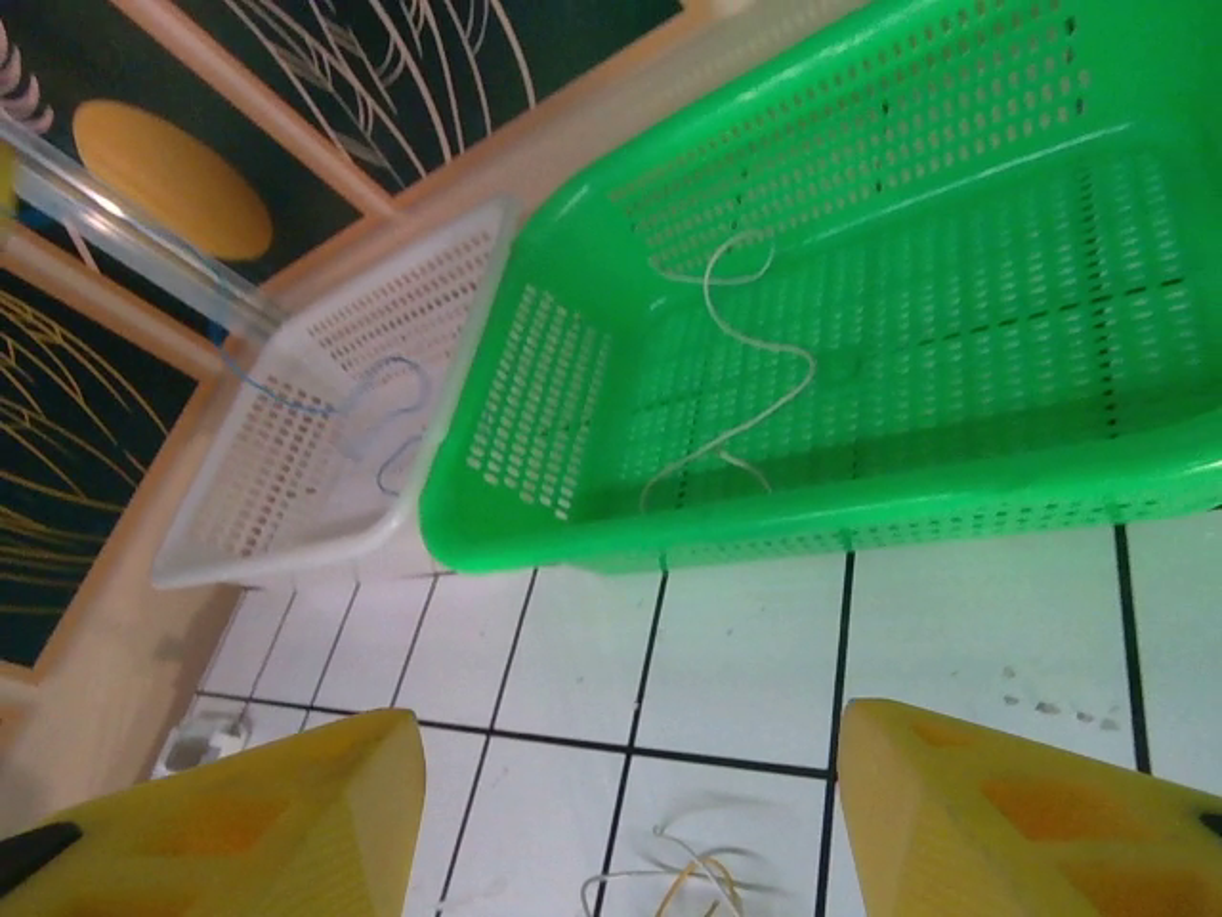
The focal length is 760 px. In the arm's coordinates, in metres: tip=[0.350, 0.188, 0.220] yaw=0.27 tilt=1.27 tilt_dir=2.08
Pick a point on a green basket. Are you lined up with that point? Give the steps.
Green basket: at (978, 182)
Where the gripper would land, going straight down: below the picture
Error right in the picture ≈ 0.085 m
Error up in the picture ≈ 0.315 m
Picture right, in the arm's axes = (cos(yaw), sin(yaw)) = (cos(0.27), sin(0.27)) = (0.964, 0.267)
Picture up, in the arm's axes = (-sin(yaw), cos(yaw)) = (-0.267, 0.964)
Move = error right * picture right + error up * picture up = 0.085 * (0.964, 0.267) + 0.315 * (-0.267, 0.964) = (-0.002, 0.326) m
Goal = tip + move = (0.350, 0.188) + (-0.002, 0.326) = (0.348, 0.514) m
Distance to move = sqrt((-0.002)^2 + 0.326^2) = 0.326 m
Lined up (within 0.02 m)? 0.326 >= 0.02, so no
